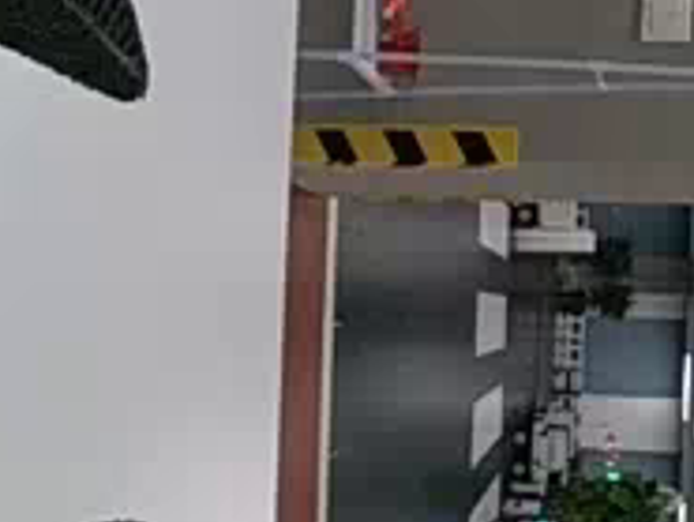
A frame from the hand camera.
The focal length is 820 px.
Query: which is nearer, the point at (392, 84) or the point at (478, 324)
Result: point at (392, 84)
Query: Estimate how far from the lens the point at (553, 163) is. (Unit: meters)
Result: 2.10
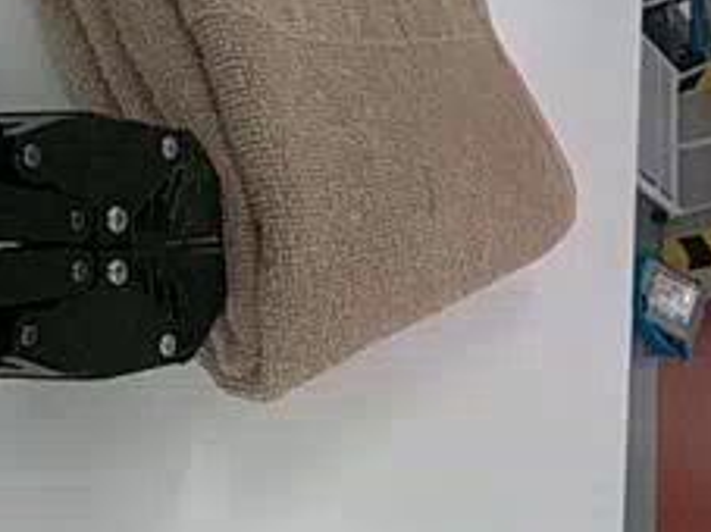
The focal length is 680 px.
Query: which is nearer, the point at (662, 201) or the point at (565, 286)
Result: point at (565, 286)
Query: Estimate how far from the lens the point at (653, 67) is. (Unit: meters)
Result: 2.13
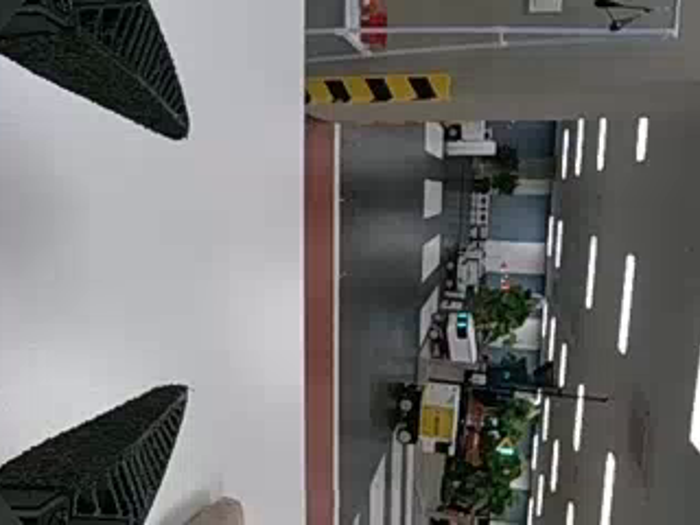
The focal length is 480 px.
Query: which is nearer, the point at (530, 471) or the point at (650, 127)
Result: point at (650, 127)
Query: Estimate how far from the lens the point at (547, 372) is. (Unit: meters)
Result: 6.22
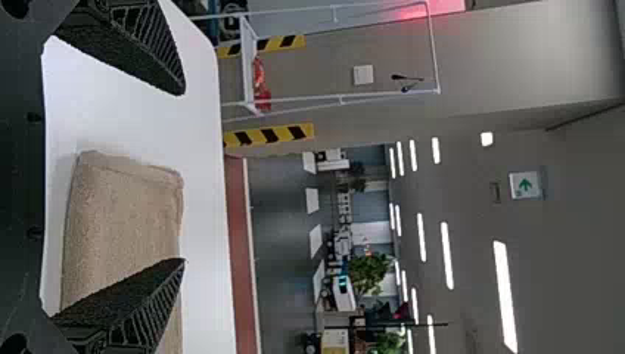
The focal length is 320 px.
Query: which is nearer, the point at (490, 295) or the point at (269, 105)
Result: point at (269, 105)
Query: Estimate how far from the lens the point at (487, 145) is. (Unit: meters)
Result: 3.82
